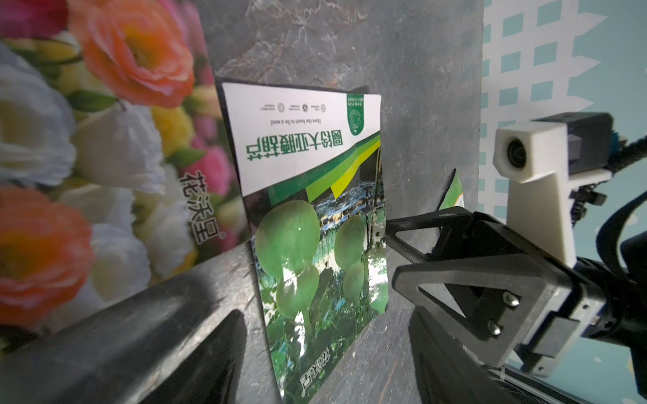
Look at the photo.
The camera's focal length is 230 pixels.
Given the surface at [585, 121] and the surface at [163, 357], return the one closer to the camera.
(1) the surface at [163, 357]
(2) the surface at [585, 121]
(1)
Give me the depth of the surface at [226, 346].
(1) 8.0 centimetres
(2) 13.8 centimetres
(1)
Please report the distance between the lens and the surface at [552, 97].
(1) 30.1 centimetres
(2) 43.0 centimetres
(2)
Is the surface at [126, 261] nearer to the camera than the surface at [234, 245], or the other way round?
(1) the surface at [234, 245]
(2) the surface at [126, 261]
(2)
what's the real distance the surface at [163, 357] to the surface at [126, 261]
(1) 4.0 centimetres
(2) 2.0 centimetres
(1)
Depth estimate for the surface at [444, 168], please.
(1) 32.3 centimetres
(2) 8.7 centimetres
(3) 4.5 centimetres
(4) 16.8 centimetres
(1)
